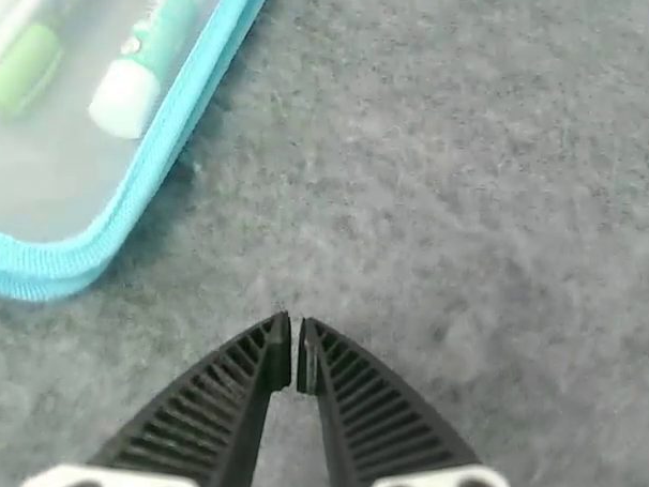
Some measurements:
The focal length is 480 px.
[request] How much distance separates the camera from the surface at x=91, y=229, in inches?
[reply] 6.2 inches
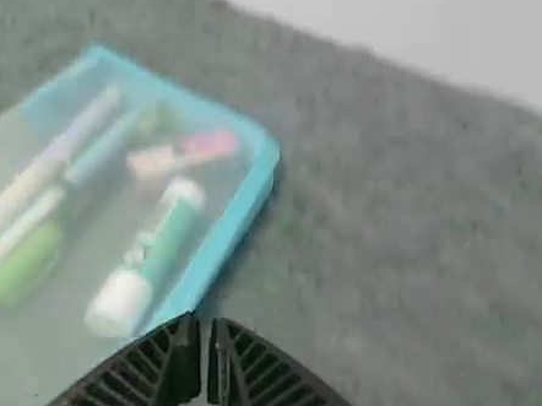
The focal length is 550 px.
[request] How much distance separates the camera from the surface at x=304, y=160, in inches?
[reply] 13.1 inches
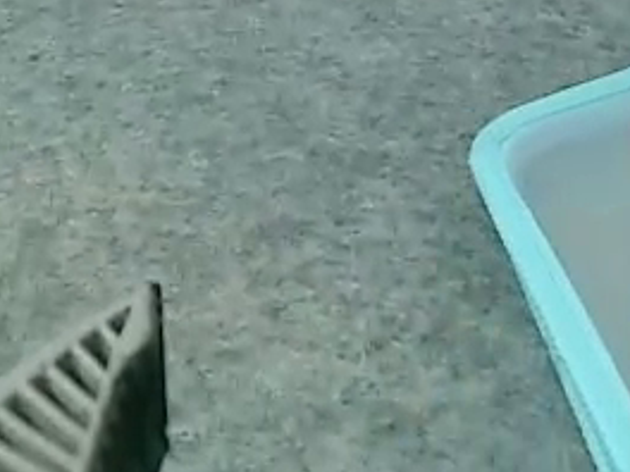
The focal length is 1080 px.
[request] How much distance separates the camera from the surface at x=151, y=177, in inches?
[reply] 12.0 inches
